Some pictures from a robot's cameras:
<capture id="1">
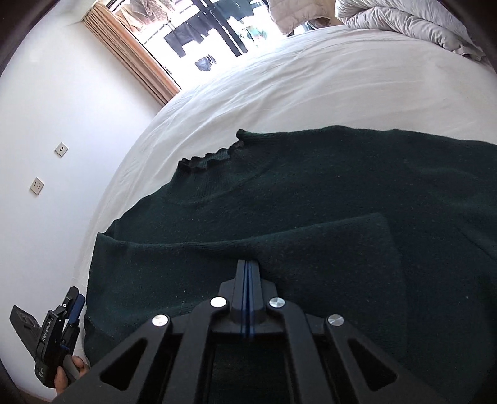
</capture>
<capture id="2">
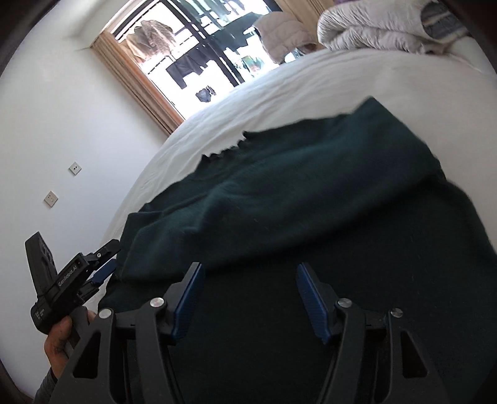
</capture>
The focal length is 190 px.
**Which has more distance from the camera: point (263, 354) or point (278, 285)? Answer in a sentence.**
The more distant is point (278, 285).

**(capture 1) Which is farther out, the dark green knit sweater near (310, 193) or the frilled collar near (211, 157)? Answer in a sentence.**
The frilled collar is further away.

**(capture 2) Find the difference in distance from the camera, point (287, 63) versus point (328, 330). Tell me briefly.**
Around 934 millimetres, I think.

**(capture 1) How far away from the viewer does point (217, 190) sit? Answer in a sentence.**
That's 187 millimetres.

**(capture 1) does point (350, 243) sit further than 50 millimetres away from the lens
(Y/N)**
Y

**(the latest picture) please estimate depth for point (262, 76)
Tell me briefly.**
Maybe 984 millimetres.

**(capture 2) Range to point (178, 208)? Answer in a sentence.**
I'd estimate 273 millimetres.

